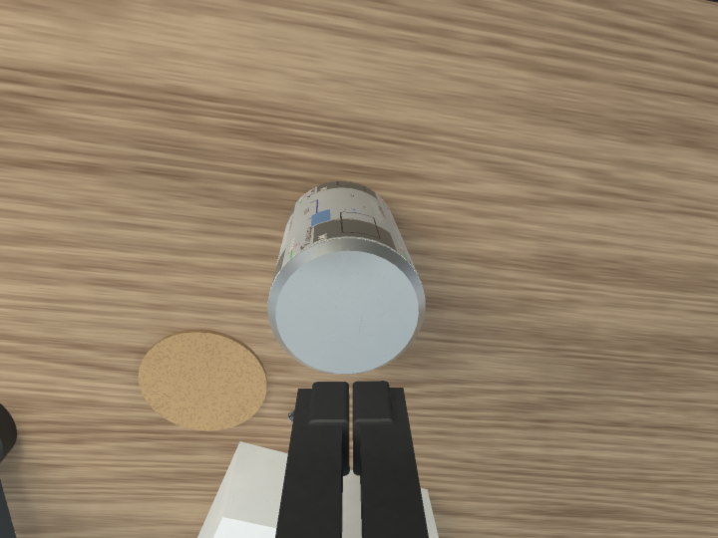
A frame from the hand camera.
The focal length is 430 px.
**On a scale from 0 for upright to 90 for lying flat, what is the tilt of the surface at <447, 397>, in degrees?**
~90°.

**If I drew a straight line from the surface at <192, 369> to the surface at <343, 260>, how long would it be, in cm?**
~20.7 cm.

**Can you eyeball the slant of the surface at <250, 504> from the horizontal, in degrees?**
~90°.

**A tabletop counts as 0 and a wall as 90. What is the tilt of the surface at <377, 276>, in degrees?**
~0°.

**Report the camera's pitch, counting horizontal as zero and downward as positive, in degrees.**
~64°.

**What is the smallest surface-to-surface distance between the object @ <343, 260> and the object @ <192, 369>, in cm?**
~7.9 cm.

